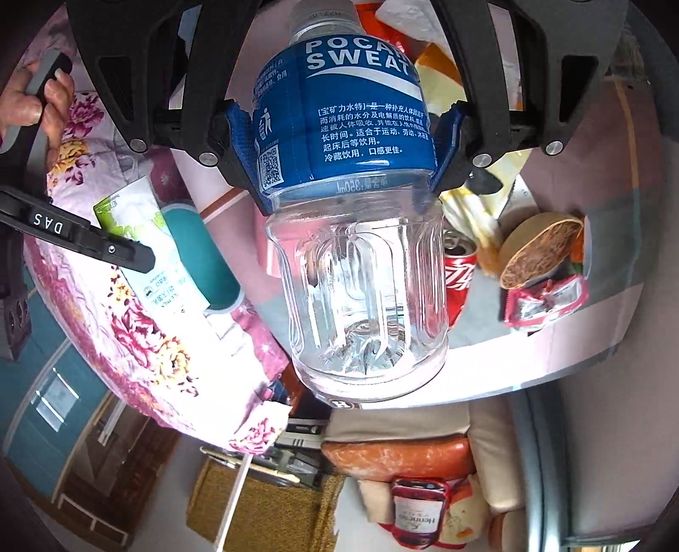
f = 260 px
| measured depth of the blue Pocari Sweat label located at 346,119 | 6.4 cm |
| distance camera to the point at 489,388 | 36.4 cm |
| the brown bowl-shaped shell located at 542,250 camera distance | 22.4 cm |
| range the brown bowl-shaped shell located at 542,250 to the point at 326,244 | 26.2 cm |
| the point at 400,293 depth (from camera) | 8.2 cm |
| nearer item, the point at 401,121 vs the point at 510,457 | The point at 401,121 |
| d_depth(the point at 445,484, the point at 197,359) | 26.7 cm |
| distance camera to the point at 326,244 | 8.2 cm |
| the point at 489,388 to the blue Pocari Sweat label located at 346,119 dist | 45.0 cm |
